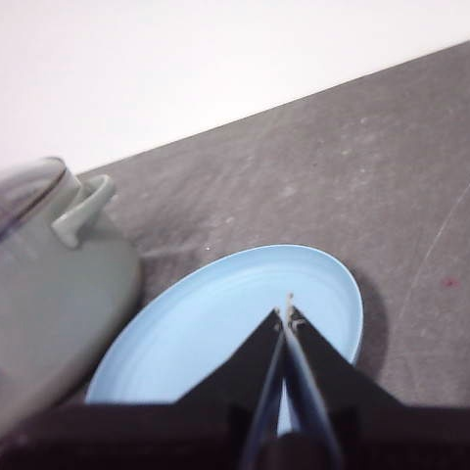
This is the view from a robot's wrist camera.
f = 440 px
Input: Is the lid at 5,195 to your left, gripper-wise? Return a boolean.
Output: True
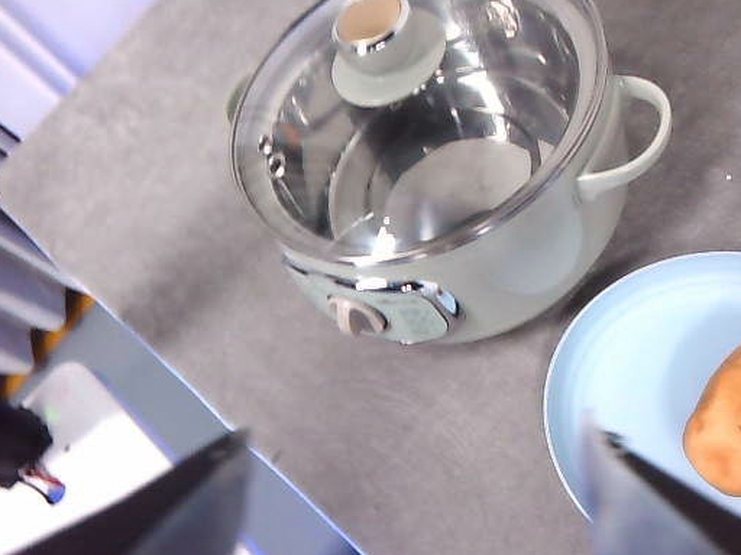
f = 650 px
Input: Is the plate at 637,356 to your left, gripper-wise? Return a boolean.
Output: False
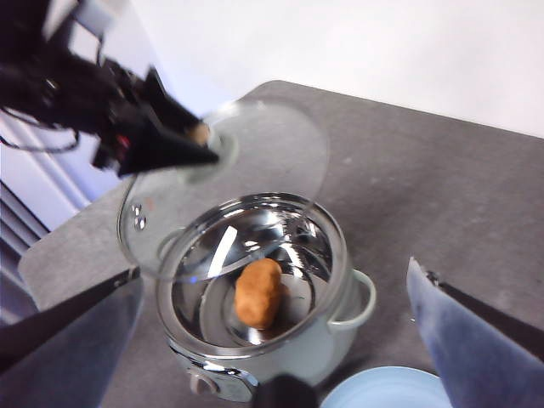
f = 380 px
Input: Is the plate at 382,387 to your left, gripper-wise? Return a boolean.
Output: False
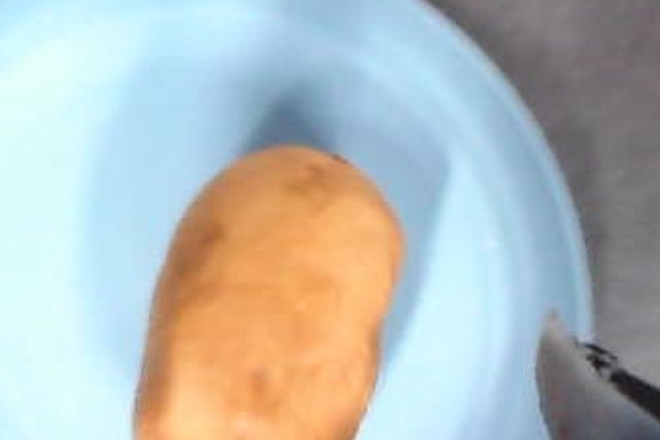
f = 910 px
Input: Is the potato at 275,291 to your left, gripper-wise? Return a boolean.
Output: False
